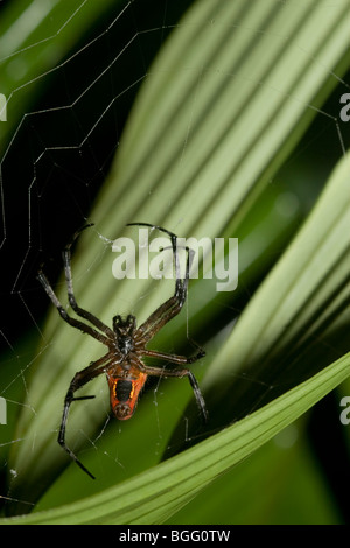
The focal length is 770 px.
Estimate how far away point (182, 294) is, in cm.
11.2
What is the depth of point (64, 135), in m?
0.107
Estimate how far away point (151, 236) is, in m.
0.113
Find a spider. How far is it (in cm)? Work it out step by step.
Position in the image: (124, 346)
Edge pixels: (93, 477), (147, 223)
Apparent size = √((147 − 93)² + (477 − 223)²) = 260 px
True size ≈ 4.0 cm
Depth = focal length × true size ÷ apparent size = 770 × 4.0 ÷ 260 = 11.8 cm
